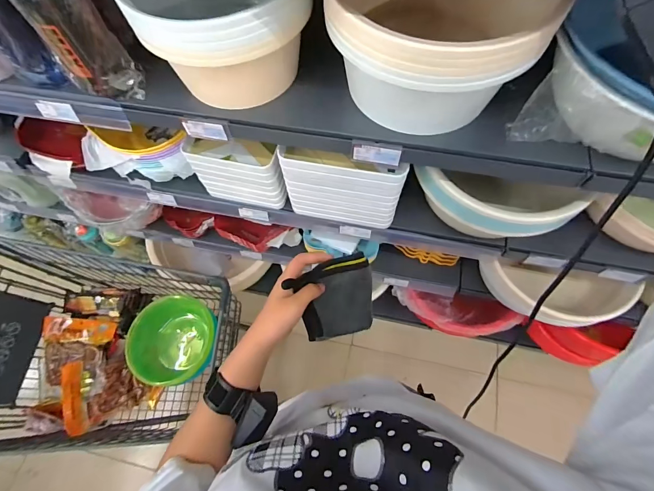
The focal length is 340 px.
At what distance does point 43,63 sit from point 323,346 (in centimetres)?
126.3

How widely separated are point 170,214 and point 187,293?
0.269m

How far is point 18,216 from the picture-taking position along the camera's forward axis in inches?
51.95

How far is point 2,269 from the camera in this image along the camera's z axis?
3.000 ft

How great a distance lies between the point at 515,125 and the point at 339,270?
34.2 cm

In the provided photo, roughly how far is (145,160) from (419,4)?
0.602m

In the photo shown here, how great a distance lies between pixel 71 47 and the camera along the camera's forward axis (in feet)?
1.611

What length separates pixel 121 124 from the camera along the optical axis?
1.954 feet

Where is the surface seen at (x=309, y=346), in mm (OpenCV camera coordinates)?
(-79, 444, 1483)

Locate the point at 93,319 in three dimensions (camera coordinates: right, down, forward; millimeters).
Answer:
(-691, 218, 997)

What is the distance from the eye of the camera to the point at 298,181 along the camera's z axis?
0.681m

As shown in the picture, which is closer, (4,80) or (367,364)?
(4,80)

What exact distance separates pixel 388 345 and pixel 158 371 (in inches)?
34.69

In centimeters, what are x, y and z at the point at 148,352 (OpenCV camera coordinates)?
(-50.4, 30.2, 95.1)

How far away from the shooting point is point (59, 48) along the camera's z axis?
1.587ft

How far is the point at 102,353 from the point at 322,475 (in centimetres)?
94.5

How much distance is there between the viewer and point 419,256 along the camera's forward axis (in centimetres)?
100.7

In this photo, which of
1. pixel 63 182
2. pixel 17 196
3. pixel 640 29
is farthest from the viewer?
pixel 17 196

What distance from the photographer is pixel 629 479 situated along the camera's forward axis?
183mm

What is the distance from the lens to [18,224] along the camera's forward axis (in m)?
1.365

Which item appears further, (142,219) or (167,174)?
(142,219)

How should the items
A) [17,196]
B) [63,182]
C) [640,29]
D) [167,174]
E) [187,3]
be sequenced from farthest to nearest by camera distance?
[17,196]
[63,182]
[167,174]
[187,3]
[640,29]

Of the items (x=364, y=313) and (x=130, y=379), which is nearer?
(x=364, y=313)
